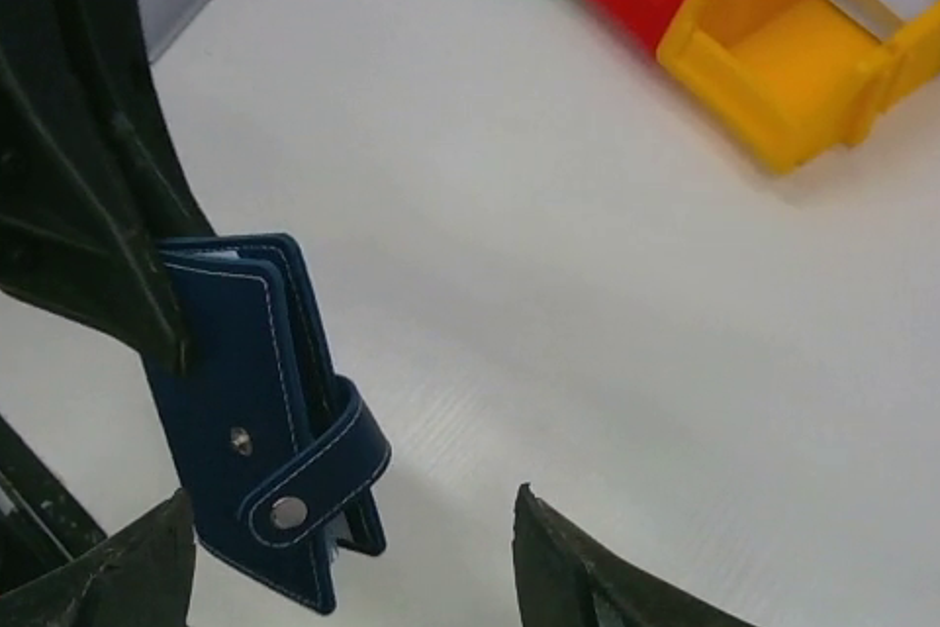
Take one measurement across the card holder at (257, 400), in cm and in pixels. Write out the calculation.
True size ≈ 11.0 cm
Edges: (208, 237), (334, 608)
Apparent size = √((334 − 208)² + (608 − 237)²) = 392 px
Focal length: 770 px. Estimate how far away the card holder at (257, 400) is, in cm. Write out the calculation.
Distance from the camera = focal length × true size / apparent size = 770 × 11.0 / 392 = 21.6 cm
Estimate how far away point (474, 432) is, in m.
0.471
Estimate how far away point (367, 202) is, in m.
0.555
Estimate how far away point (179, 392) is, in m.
0.224
